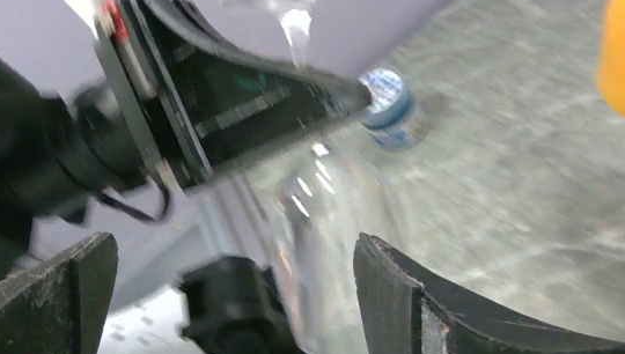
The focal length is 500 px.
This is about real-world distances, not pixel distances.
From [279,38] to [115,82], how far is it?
42.9cm

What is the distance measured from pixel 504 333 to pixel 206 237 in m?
0.635

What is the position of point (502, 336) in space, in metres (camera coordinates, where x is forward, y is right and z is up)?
(0.074, 0.027, -0.022)

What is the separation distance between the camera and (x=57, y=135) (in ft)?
0.855

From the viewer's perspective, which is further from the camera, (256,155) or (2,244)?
(2,244)

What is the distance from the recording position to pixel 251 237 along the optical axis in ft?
2.104

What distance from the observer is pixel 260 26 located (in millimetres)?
616

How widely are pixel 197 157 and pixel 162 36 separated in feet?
0.207

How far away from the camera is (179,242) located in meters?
0.714

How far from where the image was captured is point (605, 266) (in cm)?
42.6

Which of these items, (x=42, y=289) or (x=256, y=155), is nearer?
(x=42, y=289)

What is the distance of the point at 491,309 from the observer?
9.0 cm

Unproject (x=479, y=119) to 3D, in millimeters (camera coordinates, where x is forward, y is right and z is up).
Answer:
(563, 177, 61)

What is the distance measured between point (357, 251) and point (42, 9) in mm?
507

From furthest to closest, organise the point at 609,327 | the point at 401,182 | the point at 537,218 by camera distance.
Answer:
the point at 401,182, the point at 537,218, the point at 609,327

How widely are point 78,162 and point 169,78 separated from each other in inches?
2.95

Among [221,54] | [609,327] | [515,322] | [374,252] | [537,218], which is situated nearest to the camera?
[515,322]

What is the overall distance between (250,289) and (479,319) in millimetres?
368

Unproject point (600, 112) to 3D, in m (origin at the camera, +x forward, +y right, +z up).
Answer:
(0.499, 0.266, 0.060)

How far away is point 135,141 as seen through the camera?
0.760 ft

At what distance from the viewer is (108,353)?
41.6cm

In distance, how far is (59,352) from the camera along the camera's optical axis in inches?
3.89
